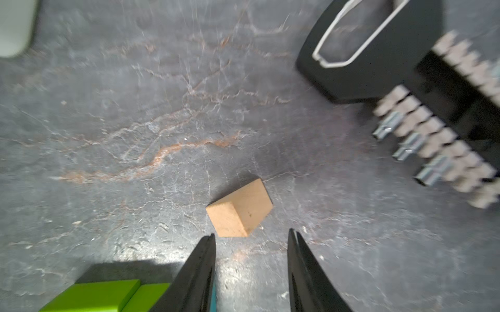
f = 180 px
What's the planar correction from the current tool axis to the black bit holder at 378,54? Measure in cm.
right 10.6 cm, up 9.0 cm

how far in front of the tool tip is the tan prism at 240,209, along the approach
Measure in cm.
4.1 cm

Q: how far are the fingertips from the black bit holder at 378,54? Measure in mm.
176 mm

